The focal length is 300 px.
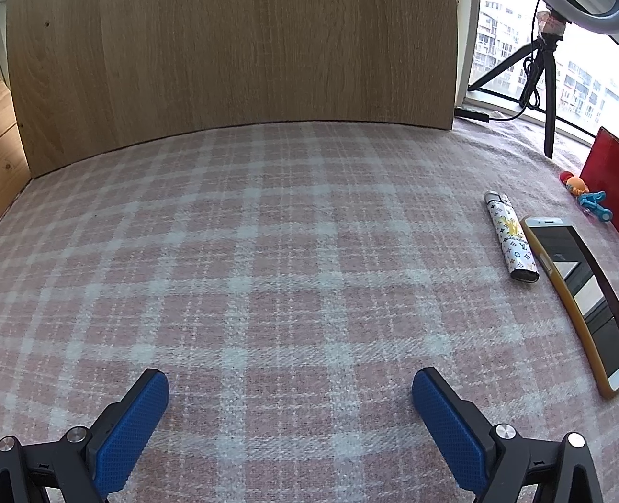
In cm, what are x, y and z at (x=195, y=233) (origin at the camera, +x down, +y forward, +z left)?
(-1.2, 17.2, 7.0)

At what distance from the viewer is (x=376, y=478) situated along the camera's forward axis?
0.084m

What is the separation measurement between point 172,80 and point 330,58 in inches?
6.36

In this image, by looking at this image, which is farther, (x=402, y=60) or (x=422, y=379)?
(x=402, y=60)

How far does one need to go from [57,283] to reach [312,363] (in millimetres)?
178

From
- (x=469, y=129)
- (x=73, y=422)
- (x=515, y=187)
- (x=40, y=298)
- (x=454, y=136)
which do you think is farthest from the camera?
(x=469, y=129)

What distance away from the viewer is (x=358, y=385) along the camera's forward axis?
11.0cm

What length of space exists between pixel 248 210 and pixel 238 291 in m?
0.064

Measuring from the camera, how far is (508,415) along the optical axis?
95mm

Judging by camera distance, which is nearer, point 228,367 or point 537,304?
point 228,367

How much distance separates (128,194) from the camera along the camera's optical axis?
209mm

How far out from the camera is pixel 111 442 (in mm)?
53

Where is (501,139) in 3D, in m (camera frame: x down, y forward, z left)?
(-0.151, 0.301, -0.249)

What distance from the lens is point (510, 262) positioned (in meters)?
0.149

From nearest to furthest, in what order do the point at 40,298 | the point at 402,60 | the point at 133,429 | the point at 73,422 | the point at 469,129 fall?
the point at 133,429
the point at 73,422
the point at 40,298
the point at 402,60
the point at 469,129

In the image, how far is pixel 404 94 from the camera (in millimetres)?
271

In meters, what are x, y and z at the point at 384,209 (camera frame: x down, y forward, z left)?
(-0.028, 0.187, -0.049)

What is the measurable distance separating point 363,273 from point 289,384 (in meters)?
0.069

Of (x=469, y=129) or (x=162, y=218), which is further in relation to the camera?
(x=469, y=129)

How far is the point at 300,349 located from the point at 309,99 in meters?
0.251

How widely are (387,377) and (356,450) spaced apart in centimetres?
3.4

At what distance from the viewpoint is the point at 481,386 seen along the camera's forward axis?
107 millimetres

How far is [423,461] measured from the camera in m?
0.087
